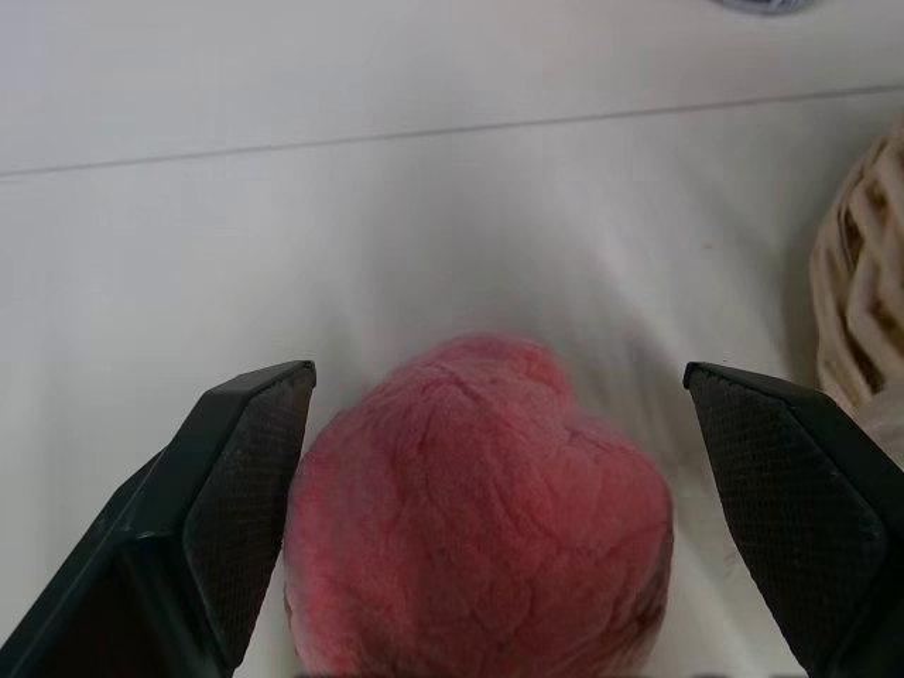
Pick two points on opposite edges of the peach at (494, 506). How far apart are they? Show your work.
Actual span ≈ 5.6 cm
Opposite edges: (288, 506), (671, 506)
Apparent span = 671 − 288 = 383 px
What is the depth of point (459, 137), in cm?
19.5
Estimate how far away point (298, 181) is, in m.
0.180
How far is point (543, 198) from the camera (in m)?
0.179
